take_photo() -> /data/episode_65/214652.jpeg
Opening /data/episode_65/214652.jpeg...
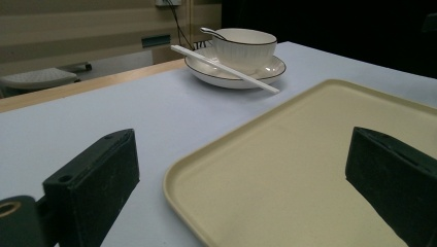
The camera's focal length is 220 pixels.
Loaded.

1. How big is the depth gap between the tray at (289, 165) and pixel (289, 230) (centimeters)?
6.0
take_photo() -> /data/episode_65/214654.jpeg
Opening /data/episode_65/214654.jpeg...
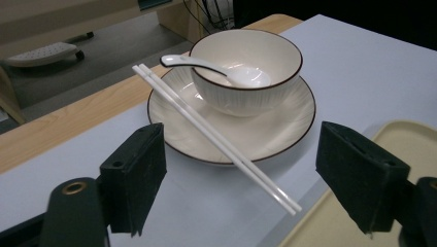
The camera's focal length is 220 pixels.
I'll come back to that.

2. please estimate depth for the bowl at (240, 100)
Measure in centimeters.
19.5
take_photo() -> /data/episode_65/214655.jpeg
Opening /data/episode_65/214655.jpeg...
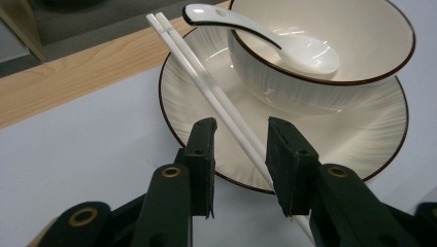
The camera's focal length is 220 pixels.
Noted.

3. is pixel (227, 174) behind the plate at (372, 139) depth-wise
no
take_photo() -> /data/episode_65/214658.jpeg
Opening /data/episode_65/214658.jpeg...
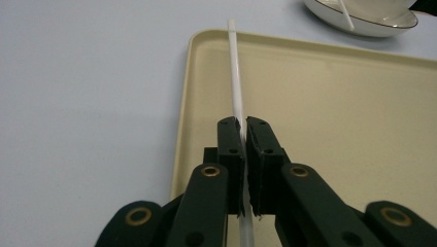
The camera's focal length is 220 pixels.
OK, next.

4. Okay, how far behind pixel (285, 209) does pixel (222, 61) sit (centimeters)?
14.7
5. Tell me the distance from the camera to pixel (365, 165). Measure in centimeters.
16.0
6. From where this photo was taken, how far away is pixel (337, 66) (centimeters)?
25.1
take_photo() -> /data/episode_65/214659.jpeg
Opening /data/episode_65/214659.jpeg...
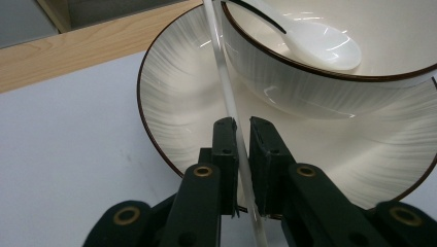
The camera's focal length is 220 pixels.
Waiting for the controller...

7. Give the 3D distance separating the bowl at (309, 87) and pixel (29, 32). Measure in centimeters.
138.9
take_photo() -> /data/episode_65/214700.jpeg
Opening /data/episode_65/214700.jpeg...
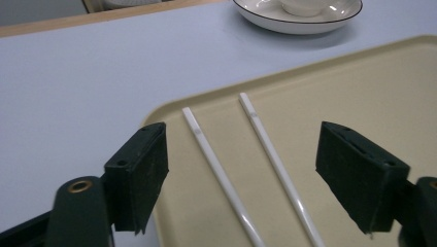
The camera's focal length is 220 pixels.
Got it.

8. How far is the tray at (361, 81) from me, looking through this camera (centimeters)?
23.1
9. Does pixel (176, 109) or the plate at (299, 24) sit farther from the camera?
plate at (299, 24)
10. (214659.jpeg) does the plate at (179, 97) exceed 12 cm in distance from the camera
yes
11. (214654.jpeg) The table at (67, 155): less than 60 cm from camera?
yes
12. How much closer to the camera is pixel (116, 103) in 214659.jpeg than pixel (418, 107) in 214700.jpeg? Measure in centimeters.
4.0
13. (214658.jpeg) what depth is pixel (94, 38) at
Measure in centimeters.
21.2
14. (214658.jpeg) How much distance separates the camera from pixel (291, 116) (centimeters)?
18.1
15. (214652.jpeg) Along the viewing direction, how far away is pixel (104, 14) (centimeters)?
117.9
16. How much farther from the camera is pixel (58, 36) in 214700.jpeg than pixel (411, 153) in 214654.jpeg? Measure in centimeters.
8.4
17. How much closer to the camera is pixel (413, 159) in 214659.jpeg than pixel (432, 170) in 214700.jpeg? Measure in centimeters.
5.2
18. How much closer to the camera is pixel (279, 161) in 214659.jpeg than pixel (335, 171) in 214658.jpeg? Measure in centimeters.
8.0
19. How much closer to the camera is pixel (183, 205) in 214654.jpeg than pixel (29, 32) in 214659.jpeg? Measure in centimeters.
84.9
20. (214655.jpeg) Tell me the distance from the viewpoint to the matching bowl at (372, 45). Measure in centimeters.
15.7
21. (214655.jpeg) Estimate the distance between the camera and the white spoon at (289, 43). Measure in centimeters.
17.0
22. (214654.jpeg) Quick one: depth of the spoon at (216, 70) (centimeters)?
22.0
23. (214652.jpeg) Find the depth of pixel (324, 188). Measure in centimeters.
20.2
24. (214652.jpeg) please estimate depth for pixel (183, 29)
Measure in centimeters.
151.2
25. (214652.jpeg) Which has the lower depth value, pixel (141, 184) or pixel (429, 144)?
pixel (141, 184)
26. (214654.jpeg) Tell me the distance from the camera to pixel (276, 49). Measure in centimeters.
24.9
